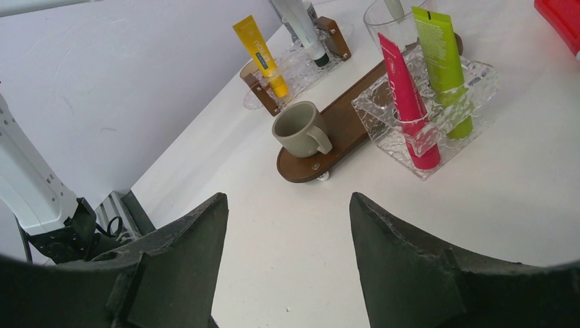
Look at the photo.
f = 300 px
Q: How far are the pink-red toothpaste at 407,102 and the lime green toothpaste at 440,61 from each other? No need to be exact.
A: 0.04m
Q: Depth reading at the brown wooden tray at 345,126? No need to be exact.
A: 0.40m
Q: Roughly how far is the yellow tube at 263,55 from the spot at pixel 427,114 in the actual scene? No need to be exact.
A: 0.34m
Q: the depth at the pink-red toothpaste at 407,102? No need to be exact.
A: 0.26m
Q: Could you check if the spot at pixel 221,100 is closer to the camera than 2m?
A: Yes
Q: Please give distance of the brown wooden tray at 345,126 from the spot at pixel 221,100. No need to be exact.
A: 0.46m
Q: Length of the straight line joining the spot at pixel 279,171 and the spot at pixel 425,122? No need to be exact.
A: 0.21m
